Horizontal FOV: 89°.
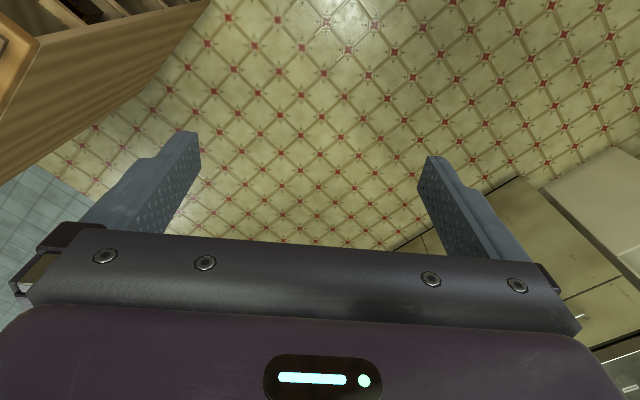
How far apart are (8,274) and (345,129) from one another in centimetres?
195.0

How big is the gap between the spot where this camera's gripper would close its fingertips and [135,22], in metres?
0.642

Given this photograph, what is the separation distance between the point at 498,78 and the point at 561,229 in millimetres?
570

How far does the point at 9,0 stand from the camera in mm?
463

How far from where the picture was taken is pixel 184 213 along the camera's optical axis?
1.517 m

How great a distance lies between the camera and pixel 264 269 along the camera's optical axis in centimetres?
7.1

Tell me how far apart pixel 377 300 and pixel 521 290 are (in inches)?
1.36

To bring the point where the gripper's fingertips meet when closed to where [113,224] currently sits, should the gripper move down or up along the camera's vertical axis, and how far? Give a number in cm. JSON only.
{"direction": "down", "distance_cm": 2.6}

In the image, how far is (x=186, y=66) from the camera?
1.148 metres

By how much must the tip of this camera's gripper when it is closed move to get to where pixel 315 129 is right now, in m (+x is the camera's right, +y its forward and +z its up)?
(-0.015, 1.123, 0.260)

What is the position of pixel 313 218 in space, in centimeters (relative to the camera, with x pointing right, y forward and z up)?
(-3.1, 154.0, -8.8)

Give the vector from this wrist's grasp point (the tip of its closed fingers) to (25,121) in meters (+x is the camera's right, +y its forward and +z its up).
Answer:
(-0.474, 0.363, 0.108)

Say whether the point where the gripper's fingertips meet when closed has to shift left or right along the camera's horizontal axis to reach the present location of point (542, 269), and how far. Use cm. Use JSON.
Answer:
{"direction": "right", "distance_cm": 7.0}

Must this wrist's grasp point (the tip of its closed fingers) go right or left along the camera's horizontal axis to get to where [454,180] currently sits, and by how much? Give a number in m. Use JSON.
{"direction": "right", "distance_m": 0.062}

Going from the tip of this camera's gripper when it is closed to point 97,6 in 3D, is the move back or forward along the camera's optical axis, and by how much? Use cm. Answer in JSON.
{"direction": "forward", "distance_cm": 41.7}

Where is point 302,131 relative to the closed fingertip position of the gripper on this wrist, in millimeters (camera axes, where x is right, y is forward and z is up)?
(-66, 1127, 253)

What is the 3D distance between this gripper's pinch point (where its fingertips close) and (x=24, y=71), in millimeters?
467

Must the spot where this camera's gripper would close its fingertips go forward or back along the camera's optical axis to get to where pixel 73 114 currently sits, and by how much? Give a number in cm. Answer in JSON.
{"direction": "forward", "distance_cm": 54.8}

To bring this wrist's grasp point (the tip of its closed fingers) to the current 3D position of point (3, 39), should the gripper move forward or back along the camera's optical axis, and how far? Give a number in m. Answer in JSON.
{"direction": "forward", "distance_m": 0.205}

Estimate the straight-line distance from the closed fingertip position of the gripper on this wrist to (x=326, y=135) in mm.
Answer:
1163
